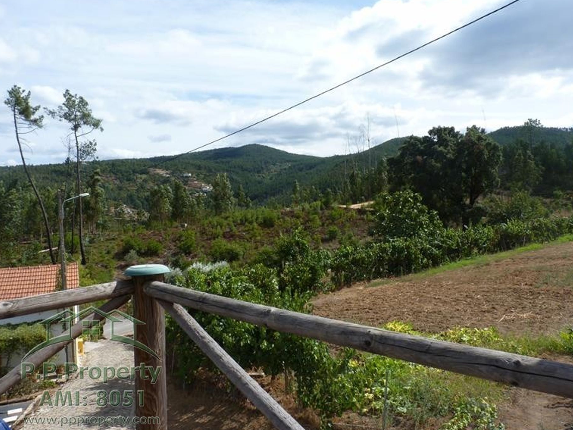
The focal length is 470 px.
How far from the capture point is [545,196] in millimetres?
37896

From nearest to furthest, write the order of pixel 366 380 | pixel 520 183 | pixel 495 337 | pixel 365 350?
pixel 365 350
pixel 366 380
pixel 495 337
pixel 520 183

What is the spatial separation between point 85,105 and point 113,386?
70.8 feet

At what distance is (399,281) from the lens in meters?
13.7

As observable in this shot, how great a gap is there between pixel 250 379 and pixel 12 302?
101 cm

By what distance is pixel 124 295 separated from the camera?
89.1 inches

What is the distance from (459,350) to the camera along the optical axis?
4.07 ft

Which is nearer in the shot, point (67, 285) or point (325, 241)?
point (67, 285)

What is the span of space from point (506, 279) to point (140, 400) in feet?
33.0

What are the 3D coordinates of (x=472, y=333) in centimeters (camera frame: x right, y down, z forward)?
(236, 151, 598)

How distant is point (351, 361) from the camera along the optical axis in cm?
461

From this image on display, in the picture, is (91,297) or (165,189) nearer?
(91,297)

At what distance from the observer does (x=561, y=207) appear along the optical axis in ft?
101

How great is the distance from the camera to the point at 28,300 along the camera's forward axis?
194 centimetres

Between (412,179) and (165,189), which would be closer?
(412,179)

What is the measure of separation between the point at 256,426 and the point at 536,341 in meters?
3.45

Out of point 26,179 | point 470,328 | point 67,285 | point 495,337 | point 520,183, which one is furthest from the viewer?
point 26,179

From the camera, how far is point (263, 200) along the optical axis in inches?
3102

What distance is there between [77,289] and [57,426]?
227 inches

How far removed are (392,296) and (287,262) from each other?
224 inches

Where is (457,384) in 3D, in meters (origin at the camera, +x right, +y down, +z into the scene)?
(1.54, 1.52, 4.25)

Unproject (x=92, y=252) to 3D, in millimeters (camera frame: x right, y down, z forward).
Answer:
(-12619, 2455, 30373)

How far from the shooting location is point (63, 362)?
12313 mm
